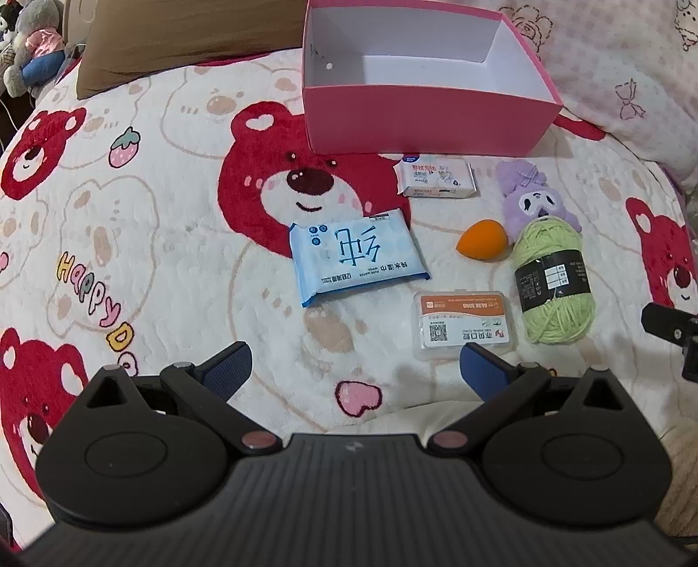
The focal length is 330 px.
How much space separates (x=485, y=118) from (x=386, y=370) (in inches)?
10.90

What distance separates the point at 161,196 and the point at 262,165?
0.134 meters

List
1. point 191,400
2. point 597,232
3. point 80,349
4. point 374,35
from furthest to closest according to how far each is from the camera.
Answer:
1. point 374,35
2. point 597,232
3. point 80,349
4. point 191,400

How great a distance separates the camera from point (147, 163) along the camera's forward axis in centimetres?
36.2

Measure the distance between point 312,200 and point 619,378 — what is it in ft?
1.343

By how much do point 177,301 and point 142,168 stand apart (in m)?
0.209

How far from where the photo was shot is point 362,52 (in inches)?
16.42

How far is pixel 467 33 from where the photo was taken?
0.374 metres

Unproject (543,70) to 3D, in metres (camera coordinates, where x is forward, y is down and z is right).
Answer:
(0.291, -0.239, 0.228)

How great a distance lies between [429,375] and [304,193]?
0.225 meters

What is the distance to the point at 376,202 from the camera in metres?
0.349

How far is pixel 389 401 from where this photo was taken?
26.1cm

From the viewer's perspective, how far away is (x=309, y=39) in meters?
0.335

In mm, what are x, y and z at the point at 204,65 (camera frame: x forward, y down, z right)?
(418, -333, -244)

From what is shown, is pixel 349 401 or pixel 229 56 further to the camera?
pixel 229 56

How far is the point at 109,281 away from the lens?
0.973 ft

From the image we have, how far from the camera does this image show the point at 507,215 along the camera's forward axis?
0.331m

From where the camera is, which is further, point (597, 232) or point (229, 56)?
point (229, 56)

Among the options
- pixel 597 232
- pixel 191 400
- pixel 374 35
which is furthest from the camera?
pixel 374 35

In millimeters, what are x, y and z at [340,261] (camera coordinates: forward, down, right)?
(297, -8, -12)

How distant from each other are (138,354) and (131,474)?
28.2cm

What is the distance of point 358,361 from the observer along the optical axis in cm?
28.5
